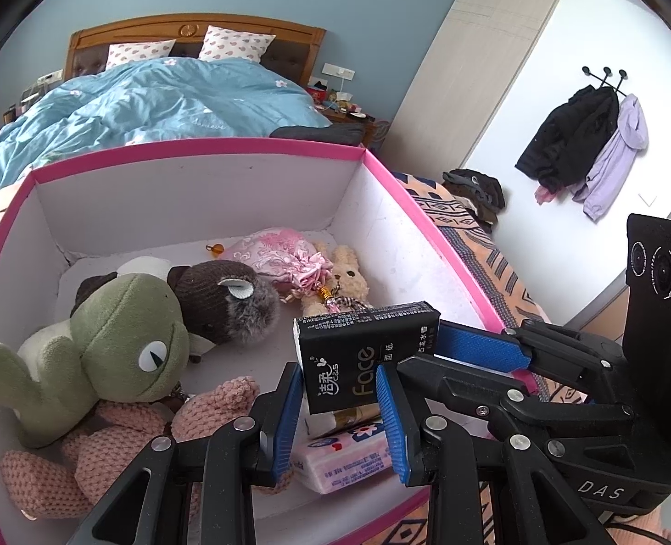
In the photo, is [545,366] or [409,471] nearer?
[409,471]

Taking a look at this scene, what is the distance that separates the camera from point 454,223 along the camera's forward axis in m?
0.456

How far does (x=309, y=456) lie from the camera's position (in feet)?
0.384

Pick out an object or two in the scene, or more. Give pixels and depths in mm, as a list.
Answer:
- brown knitted toy (221, 301): 151 mm
- black tissue pack (363, 356): 112 mm
- green frog plush (125, 338): 94 mm
- pink-rimmed white box (203, 147): 175 mm
- pink tissue pack (345, 457): 118 mm
- pink sachet (276, 255): 204 mm

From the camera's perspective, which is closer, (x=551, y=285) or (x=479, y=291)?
(x=479, y=291)

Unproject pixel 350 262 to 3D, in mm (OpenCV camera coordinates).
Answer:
(14, -9, 253)

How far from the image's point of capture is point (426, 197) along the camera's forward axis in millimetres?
491

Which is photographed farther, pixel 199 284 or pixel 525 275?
pixel 525 275

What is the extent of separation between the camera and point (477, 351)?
122 millimetres

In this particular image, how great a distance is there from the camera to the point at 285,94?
1.144 metres

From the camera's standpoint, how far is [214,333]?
15.7 centimetres

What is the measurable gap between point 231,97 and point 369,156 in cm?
115.5

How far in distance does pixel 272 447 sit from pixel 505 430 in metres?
0.076

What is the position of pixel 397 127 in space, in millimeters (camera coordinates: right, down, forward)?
(513, -1249, 2144)

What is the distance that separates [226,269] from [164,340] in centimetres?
6.4

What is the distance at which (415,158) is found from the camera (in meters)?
2.015

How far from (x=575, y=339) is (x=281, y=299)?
19.9 centimetres

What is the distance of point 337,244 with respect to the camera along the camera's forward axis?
297 mm
